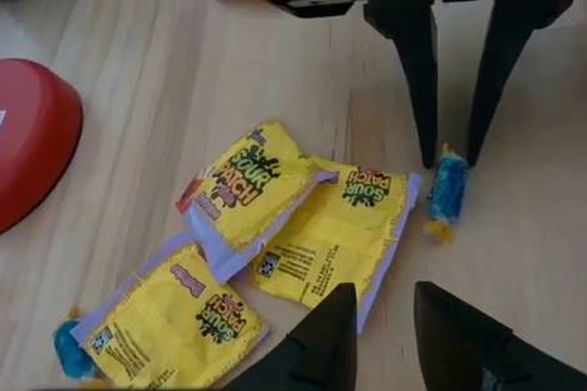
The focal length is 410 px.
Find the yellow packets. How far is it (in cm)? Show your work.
Pixel: (328, 233)
Endpoints: (303, 305), (361, 168)
Apparent size = sqrt((361 - 303)^2 + (305 - 168)^2) = 149 px
Real size ≈ 7.3 cm
Depth = focal length * real size / apparent size = 410 * 7.3 / 149 = 20.1 cm
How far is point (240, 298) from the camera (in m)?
0.204
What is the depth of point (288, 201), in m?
0.208
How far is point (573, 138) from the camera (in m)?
0.199
